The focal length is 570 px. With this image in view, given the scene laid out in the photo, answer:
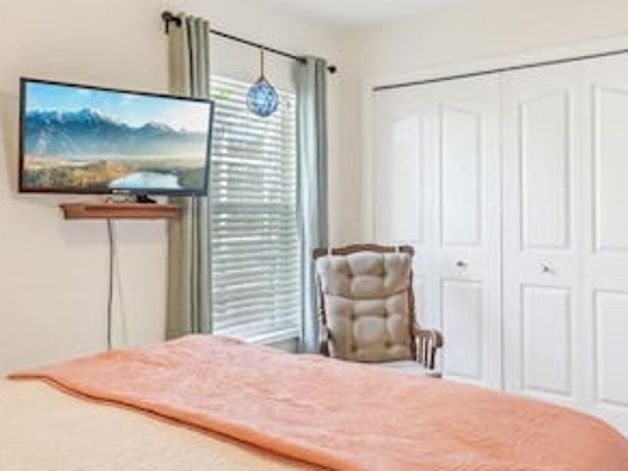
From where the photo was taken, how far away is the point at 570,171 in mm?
3121

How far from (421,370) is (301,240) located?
122 centimetres

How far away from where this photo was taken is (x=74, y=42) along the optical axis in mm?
2775

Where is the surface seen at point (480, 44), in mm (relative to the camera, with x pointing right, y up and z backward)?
(1067, 1213, -3476)

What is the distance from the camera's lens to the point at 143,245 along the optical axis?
121 inches

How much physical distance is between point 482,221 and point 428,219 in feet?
1.30

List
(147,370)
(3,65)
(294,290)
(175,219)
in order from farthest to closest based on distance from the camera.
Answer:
1. (294,290)
2. (175,219)
3. (3,65)
4. (147,370)

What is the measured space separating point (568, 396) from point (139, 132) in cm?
272

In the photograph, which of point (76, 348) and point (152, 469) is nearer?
point (152, 469)

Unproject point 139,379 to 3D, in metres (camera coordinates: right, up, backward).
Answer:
(-0.53, -0.45, -1.90)

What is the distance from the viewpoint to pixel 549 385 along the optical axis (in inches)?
128

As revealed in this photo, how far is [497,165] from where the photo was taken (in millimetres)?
3426

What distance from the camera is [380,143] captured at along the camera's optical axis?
401 cm

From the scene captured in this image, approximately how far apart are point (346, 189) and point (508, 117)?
1.33 metres

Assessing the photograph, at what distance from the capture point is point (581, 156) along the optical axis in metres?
3.07

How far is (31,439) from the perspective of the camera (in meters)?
1.49

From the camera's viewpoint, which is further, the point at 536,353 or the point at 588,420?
the point at 536,353

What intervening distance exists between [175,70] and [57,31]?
57 centimetres

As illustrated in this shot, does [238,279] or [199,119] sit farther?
[238,279]

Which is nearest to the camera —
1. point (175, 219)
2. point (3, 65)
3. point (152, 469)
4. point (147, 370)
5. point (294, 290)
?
point (152, 469)

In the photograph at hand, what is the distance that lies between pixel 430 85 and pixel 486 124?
1.64 ft

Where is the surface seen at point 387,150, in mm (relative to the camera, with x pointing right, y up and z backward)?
(539, 607, -3976)

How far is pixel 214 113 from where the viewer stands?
3.33 metres
